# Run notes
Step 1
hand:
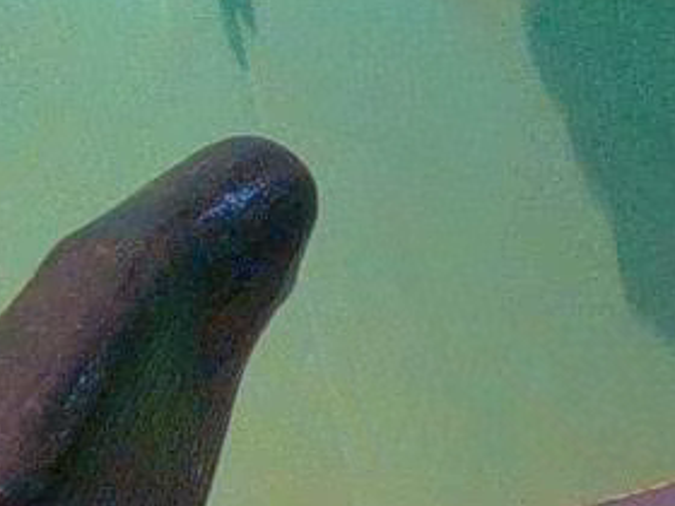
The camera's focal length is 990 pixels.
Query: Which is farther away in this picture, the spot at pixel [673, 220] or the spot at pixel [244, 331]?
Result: The spot at pixel [673, 220]
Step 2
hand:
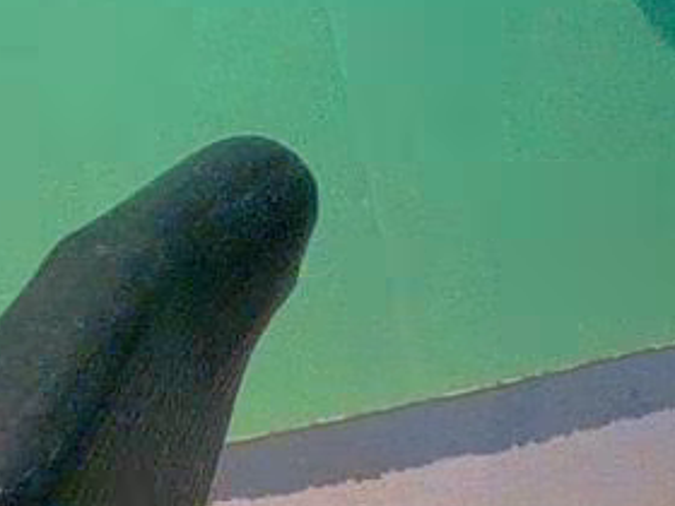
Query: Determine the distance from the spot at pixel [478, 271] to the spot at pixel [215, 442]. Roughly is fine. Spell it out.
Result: Twenty-two centimetres
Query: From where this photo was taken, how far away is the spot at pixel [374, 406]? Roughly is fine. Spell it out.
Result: Thirty-three centimetres
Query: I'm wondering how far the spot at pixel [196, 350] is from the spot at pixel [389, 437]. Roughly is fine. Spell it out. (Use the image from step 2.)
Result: Twenty-seven centimetres
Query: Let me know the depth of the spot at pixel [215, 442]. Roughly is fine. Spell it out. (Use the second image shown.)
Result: Nine centimetres
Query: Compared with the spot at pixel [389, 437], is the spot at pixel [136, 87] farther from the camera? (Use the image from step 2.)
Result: Nope
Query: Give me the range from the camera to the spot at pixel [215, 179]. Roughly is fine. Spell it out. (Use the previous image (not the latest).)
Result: Nine centimetres
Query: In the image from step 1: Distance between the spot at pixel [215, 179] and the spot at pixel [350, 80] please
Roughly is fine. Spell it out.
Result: Nineteen centimetres
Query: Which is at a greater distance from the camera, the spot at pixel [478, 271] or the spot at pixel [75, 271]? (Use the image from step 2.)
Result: The spot at pixel [478, 271]
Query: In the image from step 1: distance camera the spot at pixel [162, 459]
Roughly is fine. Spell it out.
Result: Eight centimetres
